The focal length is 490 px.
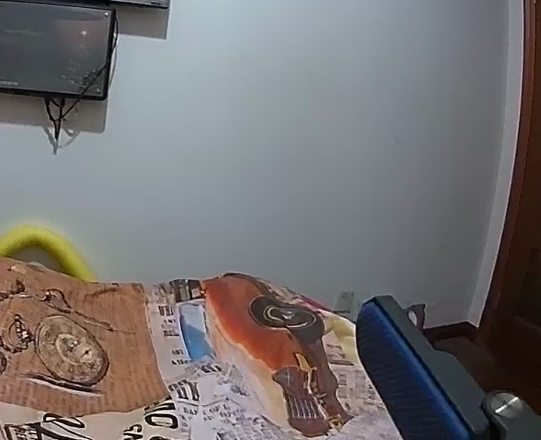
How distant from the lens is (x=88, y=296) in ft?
2.91

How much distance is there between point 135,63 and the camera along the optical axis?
1.47 meters

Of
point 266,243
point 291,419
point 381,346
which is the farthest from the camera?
point 266,243

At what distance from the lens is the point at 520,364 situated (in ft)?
6.70

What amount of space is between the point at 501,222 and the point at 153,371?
79.12 inches

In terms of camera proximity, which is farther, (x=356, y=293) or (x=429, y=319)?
(x=429, y=319)

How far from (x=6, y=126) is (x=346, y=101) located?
1227mm

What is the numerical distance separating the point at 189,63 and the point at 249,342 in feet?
3.32

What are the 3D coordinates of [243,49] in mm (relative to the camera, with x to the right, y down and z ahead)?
(-80, -582, 1605)

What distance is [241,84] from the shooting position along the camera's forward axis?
1.63 metres

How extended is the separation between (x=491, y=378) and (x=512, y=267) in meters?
0.53

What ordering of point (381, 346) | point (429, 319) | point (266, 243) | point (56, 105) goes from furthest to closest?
1. point (429, 319)
2. point (266, 243)
3. point (56, 105)
4. point (381, 346)

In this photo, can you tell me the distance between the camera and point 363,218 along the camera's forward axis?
6.476ft

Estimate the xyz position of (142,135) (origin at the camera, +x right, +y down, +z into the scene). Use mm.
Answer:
(-416, -276, 1532)

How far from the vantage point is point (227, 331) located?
0.93 meters

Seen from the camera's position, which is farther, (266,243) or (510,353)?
(510,353)

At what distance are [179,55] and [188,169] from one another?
0.38m

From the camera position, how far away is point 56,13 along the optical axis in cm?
126.1

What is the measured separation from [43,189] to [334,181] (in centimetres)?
106.9

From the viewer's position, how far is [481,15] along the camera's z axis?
204.5 cm

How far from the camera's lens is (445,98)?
2.03 m

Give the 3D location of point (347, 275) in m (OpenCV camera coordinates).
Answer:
(0.325, 0.231, 2.012)

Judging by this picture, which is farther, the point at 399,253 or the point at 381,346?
the point at 399,253
